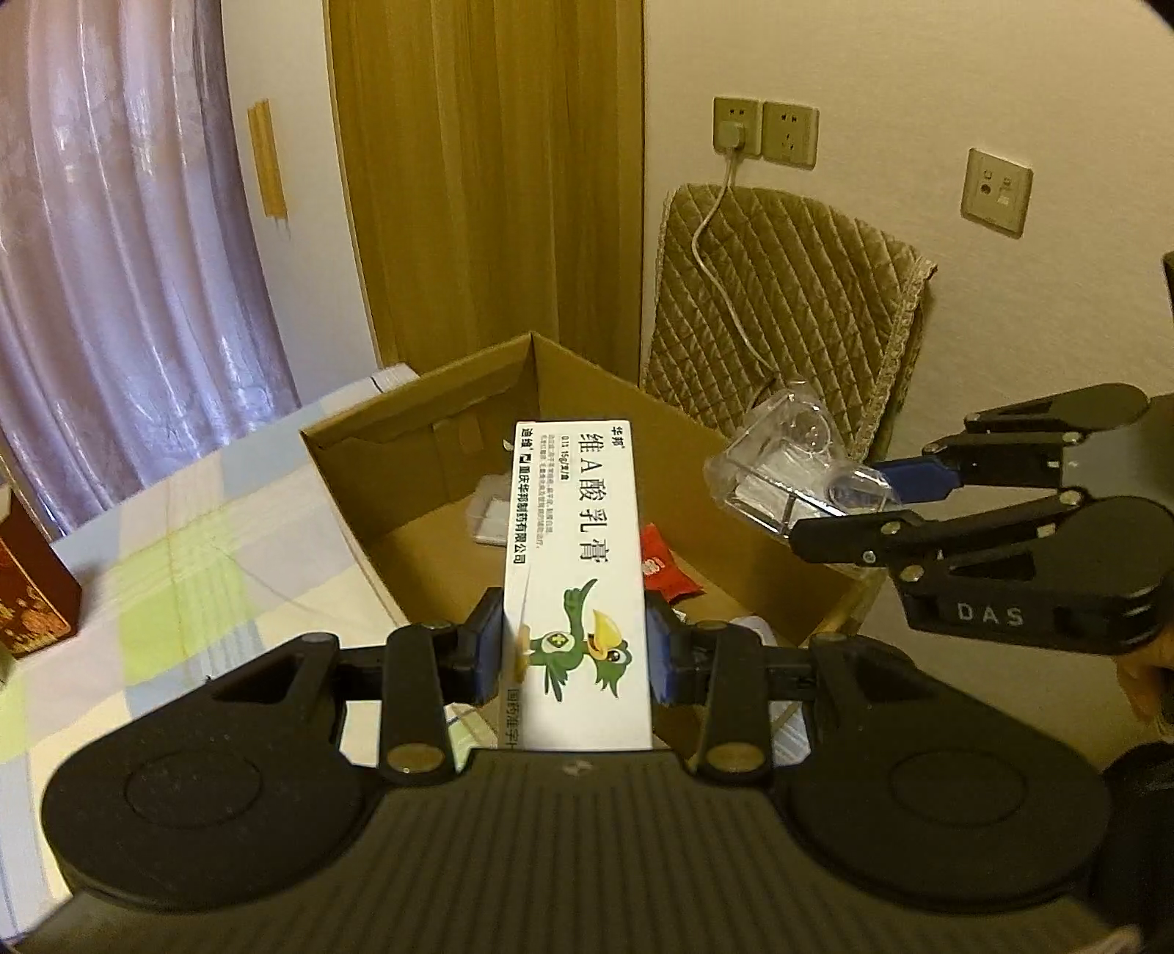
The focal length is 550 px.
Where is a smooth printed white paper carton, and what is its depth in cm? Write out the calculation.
Position in the image: (580, 573)
Edges: (503, 585), (643, 585)
Span in the image = 643 - 503 = 140 px
Physical span ≈ 3.5 cm
Distance from the camera = focal length * physical span / span in the image = 550 * 3.5 / 140 = 13.8 cm
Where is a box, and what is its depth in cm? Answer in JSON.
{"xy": [588, 382], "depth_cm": 40.7}
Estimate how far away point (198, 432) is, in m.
1.220
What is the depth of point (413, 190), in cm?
57.0
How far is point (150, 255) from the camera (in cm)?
90.5
